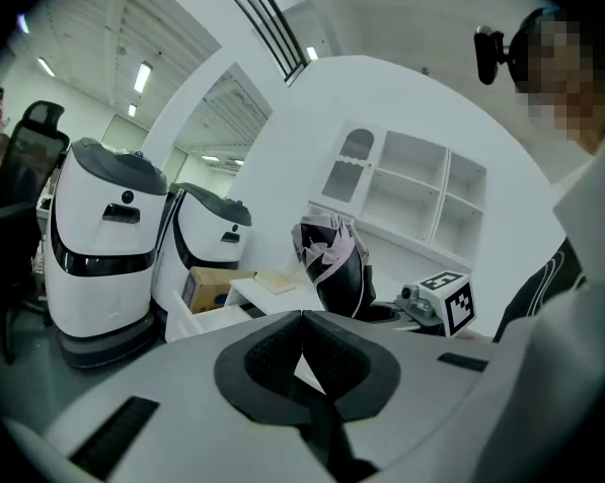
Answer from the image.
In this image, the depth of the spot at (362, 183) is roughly 84.4 cm.
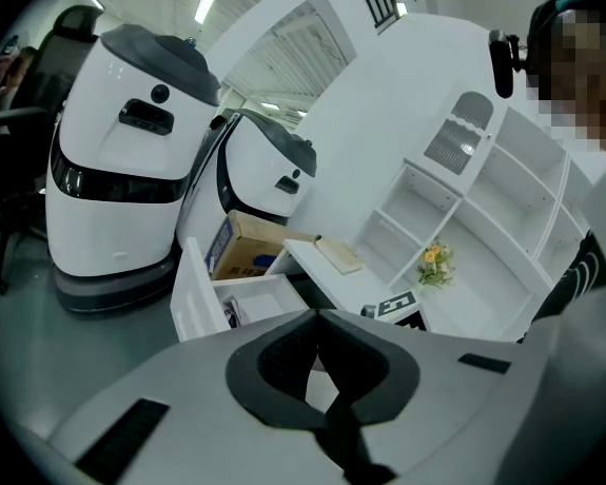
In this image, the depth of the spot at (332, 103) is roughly 115.7 cm.
